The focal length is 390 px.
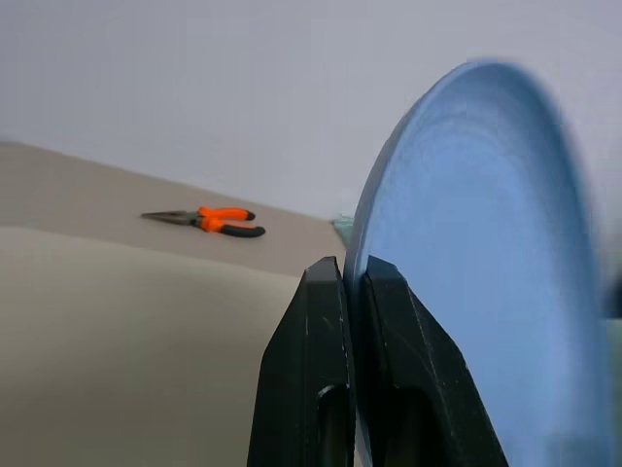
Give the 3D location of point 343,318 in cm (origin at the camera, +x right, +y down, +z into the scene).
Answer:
(0.6, 1.5, 6.9)

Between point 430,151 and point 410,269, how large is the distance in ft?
0.141

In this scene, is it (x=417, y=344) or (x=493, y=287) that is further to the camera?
(x=493, y=287)

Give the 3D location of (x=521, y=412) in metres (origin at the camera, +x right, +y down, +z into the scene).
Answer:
(0.099, 0.084, 0.180)

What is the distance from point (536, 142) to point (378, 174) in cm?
13.7

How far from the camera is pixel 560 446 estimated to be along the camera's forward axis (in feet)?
0.588

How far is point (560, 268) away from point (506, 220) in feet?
0.193

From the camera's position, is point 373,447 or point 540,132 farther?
point 540,132

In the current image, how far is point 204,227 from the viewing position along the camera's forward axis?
519 mm

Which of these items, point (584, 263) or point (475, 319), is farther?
point (584, 263)

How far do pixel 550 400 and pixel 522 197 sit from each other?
102 millimetres

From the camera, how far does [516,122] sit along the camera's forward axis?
174mm

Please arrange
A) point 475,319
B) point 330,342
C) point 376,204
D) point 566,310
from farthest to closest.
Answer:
point 566,310
point 475,319
point 376,204
point 330,342

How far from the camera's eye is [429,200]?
0.450 ft

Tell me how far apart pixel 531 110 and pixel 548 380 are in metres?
0.135

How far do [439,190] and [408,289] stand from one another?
0.252ft

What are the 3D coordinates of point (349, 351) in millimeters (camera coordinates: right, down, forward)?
(6, 20, 64)

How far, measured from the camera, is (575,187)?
0.206m

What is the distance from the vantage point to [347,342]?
6.6cm

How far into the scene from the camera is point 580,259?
0.212 metres

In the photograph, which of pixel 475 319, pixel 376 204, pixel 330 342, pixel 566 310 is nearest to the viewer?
pixel 330 342

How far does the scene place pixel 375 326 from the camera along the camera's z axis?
6.9 centimetres

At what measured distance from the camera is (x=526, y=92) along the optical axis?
0.169 m
